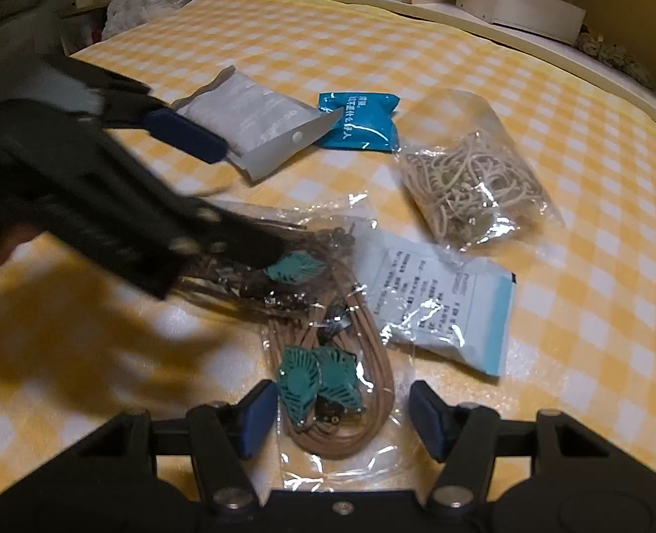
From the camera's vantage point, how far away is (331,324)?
155 millimetres

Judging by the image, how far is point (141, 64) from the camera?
37.9 centimetres

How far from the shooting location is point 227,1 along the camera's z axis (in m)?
0.534

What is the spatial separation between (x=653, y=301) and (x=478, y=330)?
14.4 cm

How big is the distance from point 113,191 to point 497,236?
0.630ft

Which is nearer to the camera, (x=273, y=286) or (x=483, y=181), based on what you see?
(x=273, y=286)

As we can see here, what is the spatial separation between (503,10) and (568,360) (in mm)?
515

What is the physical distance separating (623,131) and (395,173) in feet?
0.985

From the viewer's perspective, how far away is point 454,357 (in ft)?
0.538

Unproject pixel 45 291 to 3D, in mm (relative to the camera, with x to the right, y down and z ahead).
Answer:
(-186, 11, 194)

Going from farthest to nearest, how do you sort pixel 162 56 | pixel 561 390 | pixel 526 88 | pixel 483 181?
pixel 162 56 → pixel 526 88 → pixel 483 181 → pixel 561 390

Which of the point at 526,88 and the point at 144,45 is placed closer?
the point at 526,88

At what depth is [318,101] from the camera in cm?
28.8

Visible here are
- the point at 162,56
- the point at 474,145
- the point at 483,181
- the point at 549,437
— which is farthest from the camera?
the point at 162,56

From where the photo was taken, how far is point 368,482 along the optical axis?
0.126 m

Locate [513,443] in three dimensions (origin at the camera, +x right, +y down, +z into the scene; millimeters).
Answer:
(47, 45, 80)

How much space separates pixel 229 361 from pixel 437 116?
254 millimetres

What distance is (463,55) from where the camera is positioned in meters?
0.376

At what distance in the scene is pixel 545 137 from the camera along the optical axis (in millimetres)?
280

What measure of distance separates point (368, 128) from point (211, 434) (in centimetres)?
24.1

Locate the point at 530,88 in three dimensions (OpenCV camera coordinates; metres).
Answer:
(0.220, -0.204, 0.338)

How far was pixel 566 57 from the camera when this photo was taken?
378 mm

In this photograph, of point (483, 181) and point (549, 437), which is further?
point (483, 181)
